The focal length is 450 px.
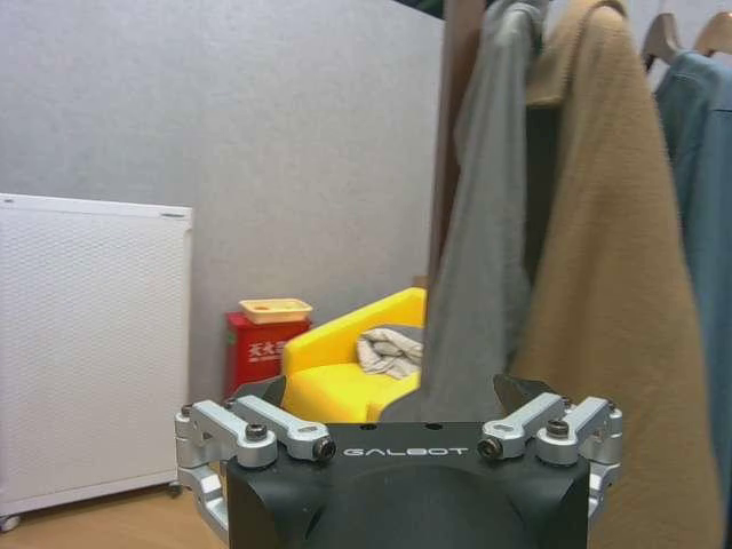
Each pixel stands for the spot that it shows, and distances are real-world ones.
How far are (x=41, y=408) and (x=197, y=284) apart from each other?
27.99 inches

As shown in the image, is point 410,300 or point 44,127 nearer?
point 44,127

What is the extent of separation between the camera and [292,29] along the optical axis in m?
1.99

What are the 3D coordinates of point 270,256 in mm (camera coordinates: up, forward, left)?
(111, 2098, 451)

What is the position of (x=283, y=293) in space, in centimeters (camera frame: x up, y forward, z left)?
(-6.1, 215.6, 40.4)

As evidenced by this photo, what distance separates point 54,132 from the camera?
1.61 meters

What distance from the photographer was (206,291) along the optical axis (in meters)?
1.97

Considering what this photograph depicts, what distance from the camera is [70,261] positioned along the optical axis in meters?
1.45

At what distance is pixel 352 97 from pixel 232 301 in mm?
1130

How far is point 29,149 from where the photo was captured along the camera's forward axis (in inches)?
62.38

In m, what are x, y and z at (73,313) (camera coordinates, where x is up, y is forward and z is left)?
(-0.110, 1.477, 0.970)

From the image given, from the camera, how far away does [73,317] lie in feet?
4.85

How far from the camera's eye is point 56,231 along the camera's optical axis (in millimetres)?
1416

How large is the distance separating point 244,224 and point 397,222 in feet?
2.70

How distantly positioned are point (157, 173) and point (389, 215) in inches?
44.46

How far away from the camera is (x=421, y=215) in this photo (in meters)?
2.49

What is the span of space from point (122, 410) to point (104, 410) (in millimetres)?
58

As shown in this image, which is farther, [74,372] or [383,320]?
[383,320]

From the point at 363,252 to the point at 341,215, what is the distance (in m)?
0.23

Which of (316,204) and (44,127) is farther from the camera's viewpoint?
(316,204)

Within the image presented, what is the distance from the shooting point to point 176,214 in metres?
1.58
